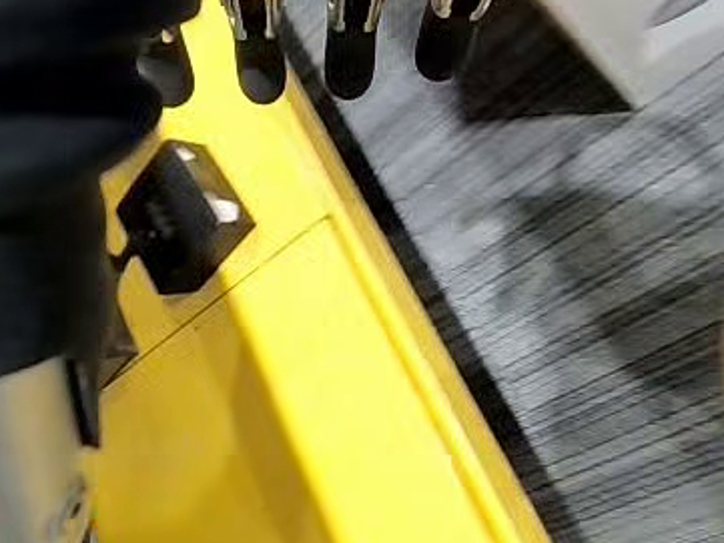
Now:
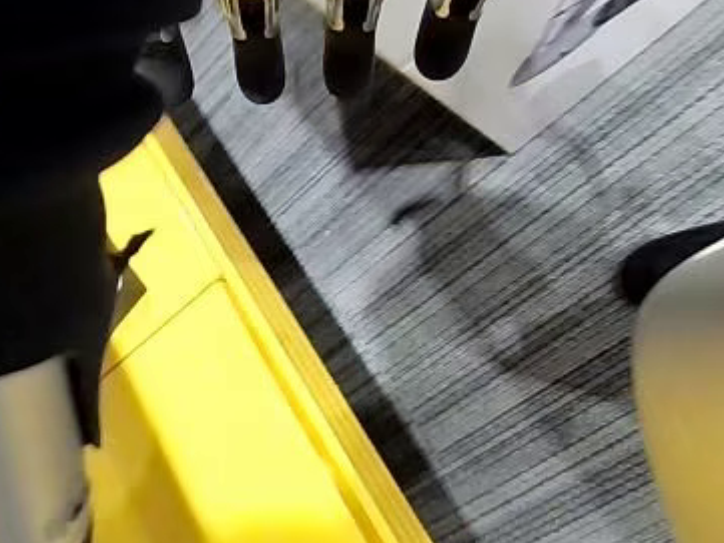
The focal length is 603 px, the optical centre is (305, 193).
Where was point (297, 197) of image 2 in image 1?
[402, 150]
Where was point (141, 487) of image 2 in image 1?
[242, 403]
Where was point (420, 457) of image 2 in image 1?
[509, 413]
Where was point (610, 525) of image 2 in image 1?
[707, 497]
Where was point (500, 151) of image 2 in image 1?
[626, 106]
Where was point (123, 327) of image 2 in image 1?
[230, 261]
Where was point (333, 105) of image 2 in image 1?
hidden
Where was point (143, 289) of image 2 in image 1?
[252, 224]
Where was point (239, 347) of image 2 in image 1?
[343, 280]
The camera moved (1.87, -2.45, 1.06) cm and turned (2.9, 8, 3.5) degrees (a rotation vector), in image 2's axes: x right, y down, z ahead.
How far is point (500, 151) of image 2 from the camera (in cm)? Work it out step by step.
In image 1: (626, 106)
Lens distortion: small
With the camera's turn undone = (626, 106) rotated by (-2.9, -8, -3.5) degrees = (519, 126)
Parallax in y = 126 - 151 = -25 px
Pixels from centre = 126 - 193 = -67 px
Depth = (focal length * move down - pixels from centre * move ahead) / parallax = (603 * (-2.45) - (-67) * 1.06) / (-25) = (-1477.35 - (-71.02)) / (-25) = -1406.33 / (-25) = 56.3 cm
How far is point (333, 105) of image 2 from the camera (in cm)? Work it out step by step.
In image 1: hidden, so can't triangulate
Estimated depth ≈ 64.3 cm
